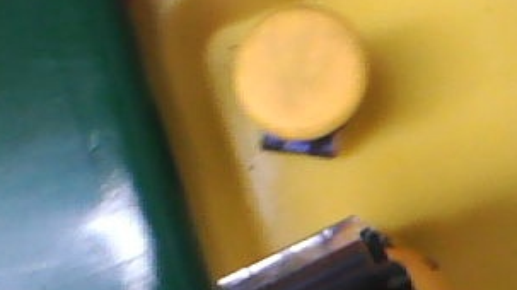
Width across the yellow button at (299, 65), please.
A: 0.06 m
B: 0.15 m
C: 0.09 m
D: 0.04 m
Answer: D
please estimate depth for the yellow button at (299, 65)
A: 0.60 m
B: 0.38 m
C: 0.24 m
Answer: C
